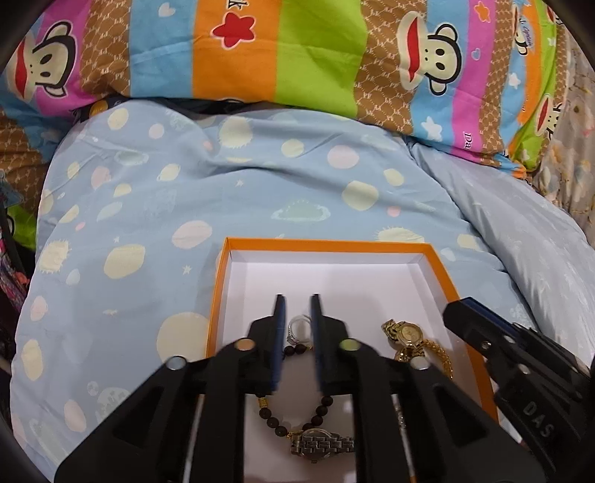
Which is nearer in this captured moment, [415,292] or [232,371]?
[232,371]

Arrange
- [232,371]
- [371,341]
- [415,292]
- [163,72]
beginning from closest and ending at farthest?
[232,371] < [371,341] < [415,292] < [163,72]

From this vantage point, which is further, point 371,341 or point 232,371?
point 371,341

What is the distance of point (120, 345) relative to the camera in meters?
0.129

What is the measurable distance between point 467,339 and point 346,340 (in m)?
0.079

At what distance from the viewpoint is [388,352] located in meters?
0.158

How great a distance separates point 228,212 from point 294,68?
0.258 meters

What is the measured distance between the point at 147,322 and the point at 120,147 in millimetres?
318

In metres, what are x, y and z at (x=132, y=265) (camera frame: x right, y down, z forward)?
(-0.165, 0.024, 0.186)

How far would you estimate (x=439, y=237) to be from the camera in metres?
0.268

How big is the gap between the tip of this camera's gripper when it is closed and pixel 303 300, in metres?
0.059

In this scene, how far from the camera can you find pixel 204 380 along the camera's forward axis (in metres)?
0.063

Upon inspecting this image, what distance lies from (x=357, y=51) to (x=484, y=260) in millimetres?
388

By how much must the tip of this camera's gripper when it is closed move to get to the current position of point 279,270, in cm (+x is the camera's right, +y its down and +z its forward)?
(-1.6, -0.8, 7.6)

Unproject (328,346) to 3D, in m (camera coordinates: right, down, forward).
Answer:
(0.012, 0.038, 0.078)

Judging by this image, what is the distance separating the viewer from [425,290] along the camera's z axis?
20.6cm

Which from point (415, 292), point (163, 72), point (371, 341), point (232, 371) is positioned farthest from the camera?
point (163, 72)

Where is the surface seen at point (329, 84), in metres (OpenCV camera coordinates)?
(0.055, -0.269, 0.324)

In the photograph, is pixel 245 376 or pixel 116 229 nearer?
pixel 245 376

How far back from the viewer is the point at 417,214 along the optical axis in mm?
292

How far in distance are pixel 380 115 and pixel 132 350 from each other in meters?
0.496

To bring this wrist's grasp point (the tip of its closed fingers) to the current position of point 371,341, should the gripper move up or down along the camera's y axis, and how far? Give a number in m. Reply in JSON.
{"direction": "down", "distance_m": 0.046}

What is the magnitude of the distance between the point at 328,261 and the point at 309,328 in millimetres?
69

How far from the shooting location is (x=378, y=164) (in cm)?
32.6

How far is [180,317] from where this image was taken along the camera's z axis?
15.9 centimetres

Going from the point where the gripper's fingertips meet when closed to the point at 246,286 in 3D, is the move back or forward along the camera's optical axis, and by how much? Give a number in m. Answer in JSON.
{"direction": "forward", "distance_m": 0.060}

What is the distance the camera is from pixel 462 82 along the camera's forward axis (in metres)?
0.339
